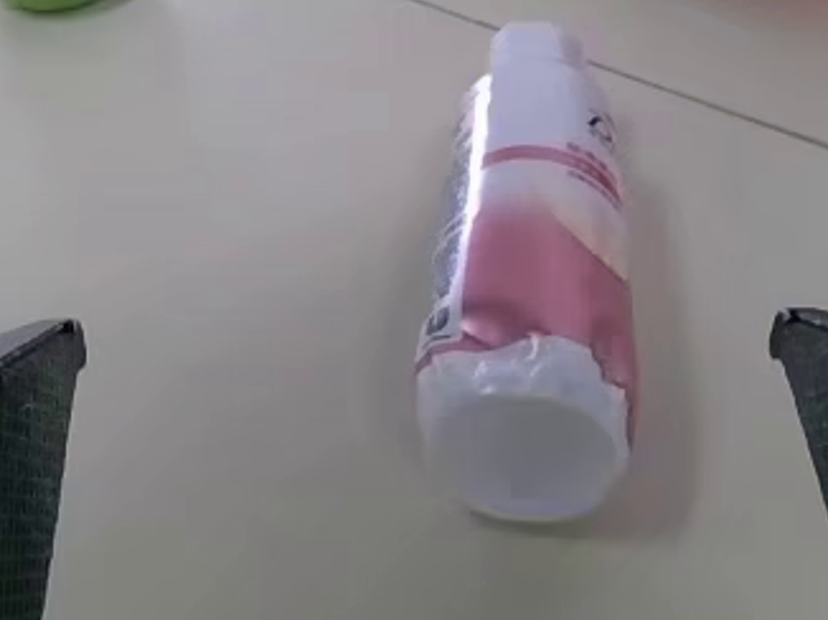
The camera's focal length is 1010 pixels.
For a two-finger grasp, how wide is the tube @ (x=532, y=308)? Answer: 3.6 centimetres
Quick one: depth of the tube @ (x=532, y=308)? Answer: 16.5 centimetres
